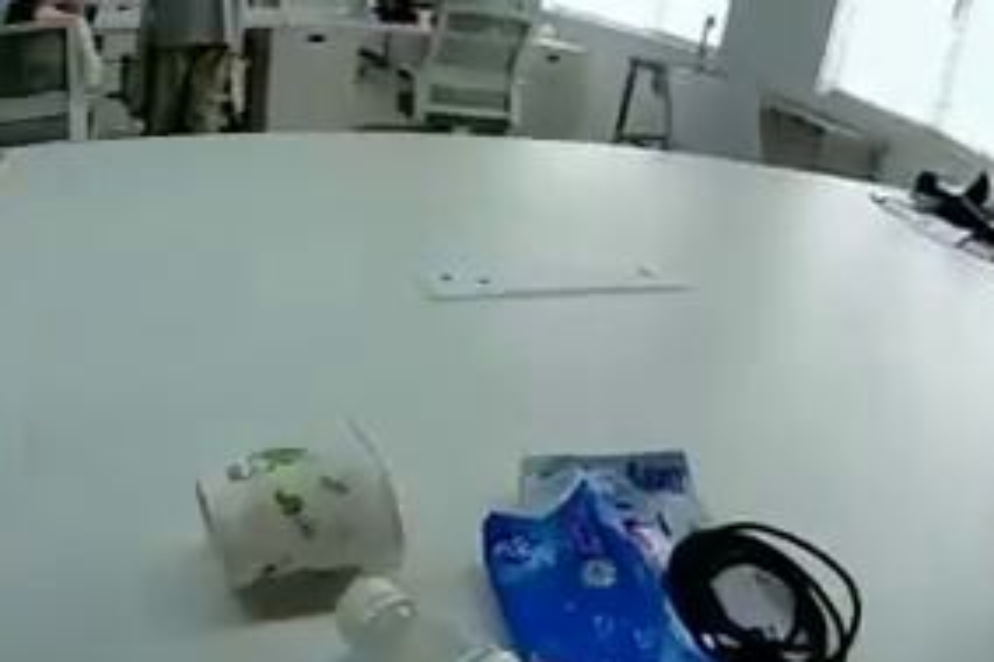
Question: Which is nearer in depth, the large white table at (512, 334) or the blue packet?
Answer: blue packet

Question: check: width of the pale roll < 3cm?
Answer: no

Question: At what distance from the camera does the pale roll appear? (in centimetres) Digits only.
Answer: 31.1

